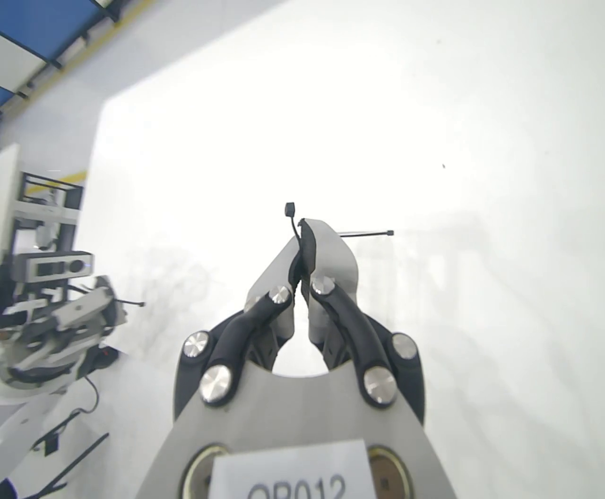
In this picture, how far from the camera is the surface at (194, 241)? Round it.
34 centimetres

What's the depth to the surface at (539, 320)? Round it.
17 centimetres

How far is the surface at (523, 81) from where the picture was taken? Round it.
19 centimetres

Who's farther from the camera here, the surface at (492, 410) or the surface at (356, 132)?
the surface at (356, 132)

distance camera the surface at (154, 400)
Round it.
136 centimetres

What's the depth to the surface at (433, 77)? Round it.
22 centimetres

